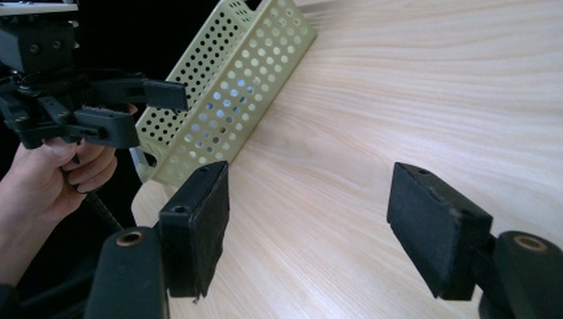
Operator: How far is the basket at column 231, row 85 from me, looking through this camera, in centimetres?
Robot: It's 34.5 centimetres away.
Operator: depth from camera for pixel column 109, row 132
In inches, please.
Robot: Somewhere near 7.4 inches.
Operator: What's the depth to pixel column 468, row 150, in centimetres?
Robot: Somewhere near 18.7 centimetres.
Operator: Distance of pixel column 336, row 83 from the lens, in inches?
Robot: Pixel column 336, row 83 sits about 12.3 inches away.
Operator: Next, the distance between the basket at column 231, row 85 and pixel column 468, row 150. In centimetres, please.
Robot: 25.4 centimetres or so.
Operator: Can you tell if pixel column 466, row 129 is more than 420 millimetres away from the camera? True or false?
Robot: false
